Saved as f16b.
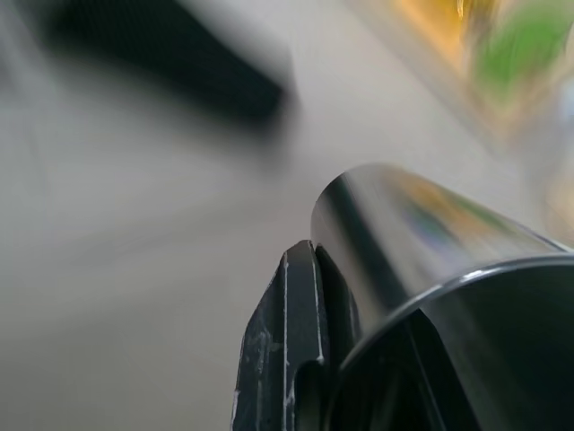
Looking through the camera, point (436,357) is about 0.060 m away.
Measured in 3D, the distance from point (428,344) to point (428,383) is 0.007 m.
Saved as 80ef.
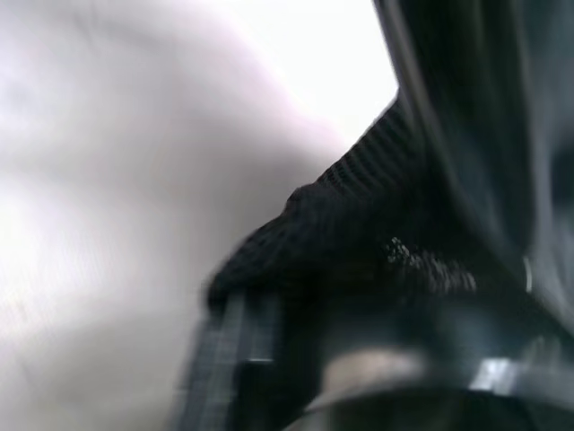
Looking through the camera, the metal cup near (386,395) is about 0.064 m away.
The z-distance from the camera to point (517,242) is 0.067 m.
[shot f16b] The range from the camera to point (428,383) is 0.058 m.
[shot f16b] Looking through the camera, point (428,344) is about 0.062 m away.
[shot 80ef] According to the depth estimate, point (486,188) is 0.067 m from the camera.
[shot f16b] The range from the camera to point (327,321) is 0.063 m.
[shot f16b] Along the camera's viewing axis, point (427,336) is 0.063 m out.
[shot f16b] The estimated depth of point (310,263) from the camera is 0.072 m.
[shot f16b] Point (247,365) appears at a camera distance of 0.061 m.
